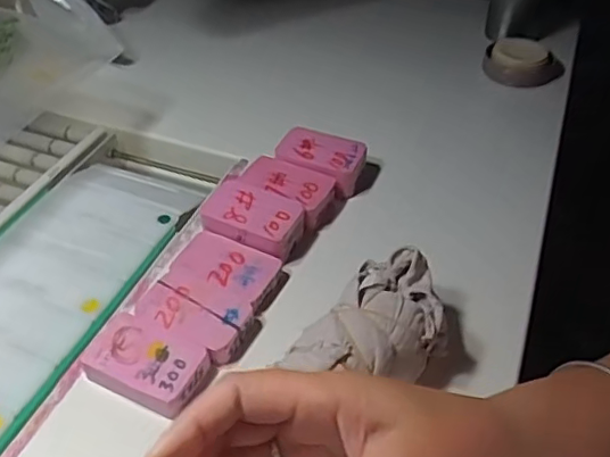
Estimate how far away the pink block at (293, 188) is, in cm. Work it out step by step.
Edges: (250, 164), (322, 218)
True size: about 7.2 cm
Apparent size = sqrt((322 - 250)^2 + (218 - 164)^2) = 90 px
Focal length: about 630 px
Distance = focal length * true size / apparent size = 630 * 7.2 / 90 = 50.4 cm
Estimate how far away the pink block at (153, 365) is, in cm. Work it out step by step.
Edges: (94, 337), (201, 389)
True size: about 7.3 cm
Apparent size = sqrt((201 - 94)^2 + (389 - 337)^2) = 119 px
Distance = focal length * true size / apparent size = 630 * 7.3 / 119 = 38.6 cm
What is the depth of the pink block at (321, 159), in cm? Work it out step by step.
Edges: (287, 132), (359, 175)
True size: about 7.1 cm
Apparent size = sqrt((359 - 287)^2 + (175 - 132)^2) = 84 px
Distance = focal length * true size / apparent size = 630 * 7.1 / 84 = 53.2 cm
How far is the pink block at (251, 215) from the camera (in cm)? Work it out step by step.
Edges: (207, 198), (301, 236)
True size: about 7.6 cm
Apparent size = sqrt((301 - 207)^2 + (236 - 198)^2) = 101 px
Distance = focal length * true size / apparent size = 630 * 7.6 / 101 = 47.4 cm
